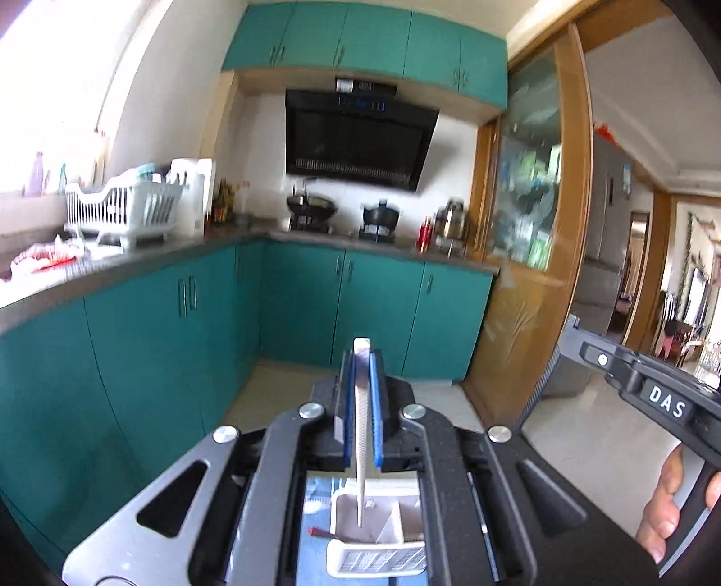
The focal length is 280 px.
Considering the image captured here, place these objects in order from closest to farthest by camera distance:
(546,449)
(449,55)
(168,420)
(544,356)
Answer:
(168,420)
(544,356)
(546,449)
(449,55)

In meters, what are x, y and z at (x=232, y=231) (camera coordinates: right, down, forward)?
(-0.555, -0.237, 1.097)

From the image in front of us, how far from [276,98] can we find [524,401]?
7.943 feet

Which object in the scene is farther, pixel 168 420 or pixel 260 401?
pixel 260 401

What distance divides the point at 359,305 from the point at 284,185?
1014mm

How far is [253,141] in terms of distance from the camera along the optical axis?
1707 millimetres

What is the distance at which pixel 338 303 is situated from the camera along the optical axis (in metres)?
1.481

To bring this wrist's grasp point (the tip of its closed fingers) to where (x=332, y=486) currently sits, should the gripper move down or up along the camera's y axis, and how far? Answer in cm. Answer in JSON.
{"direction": "down", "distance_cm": 30.4}

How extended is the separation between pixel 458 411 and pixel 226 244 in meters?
1.433

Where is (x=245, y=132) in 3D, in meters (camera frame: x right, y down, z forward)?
(-0.845, -1.129, 1.685)

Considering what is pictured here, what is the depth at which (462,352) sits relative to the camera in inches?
62.38

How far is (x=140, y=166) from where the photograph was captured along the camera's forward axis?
0.861 meters

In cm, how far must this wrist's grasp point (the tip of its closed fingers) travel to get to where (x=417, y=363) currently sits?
155.6

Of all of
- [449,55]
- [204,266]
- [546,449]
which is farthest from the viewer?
[449,55]

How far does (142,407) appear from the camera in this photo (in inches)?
18.47

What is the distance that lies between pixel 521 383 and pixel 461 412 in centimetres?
45.5

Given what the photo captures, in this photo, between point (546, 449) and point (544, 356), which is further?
point (546, 449)

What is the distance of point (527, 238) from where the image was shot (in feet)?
4.046

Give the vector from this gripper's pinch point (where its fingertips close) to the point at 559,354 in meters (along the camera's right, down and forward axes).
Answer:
(0.128, 0.009, 0.011)

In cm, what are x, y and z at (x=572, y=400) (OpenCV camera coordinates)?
(156.4, 84.2, 147.3)

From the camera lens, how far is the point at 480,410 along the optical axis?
4.431 feet

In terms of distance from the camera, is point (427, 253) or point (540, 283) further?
point (427, 253)

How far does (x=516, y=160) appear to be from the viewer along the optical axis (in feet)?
4.382

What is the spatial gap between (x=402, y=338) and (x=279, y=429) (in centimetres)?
151.8

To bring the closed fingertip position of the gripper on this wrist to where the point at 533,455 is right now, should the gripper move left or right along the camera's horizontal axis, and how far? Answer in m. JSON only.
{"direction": "right", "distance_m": 0.047}

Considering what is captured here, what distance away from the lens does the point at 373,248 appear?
1.407m

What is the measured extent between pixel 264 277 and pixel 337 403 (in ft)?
4.730
